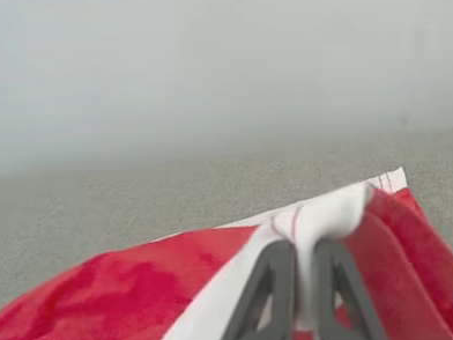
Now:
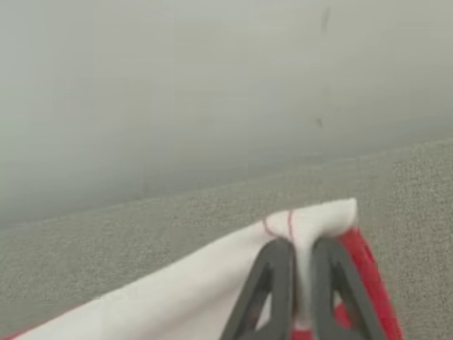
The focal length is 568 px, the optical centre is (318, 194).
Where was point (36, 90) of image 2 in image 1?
[194, 70]
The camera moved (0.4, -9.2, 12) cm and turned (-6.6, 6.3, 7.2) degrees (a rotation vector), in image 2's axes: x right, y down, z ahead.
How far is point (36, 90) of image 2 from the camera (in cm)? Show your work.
Match in image 1: (194, 70)
Lens distortion: small
Corrected for the turn = (194, 70) rotated by (6.6, -6.3, -7.2) degrees = (102, 16)
Parallax in y = 16 - 90 = -74 px
Pixels from centre = 16 - 194 = -178 px
Depth = (focal length * move down - pixels from centre * move ahead) / parallax = (568 * (-9.2) - (-178) * 12) / (-74) = (-5225.6 - (-2136)) / (-74) = -3089.6 / (-74) = 41.8 cm
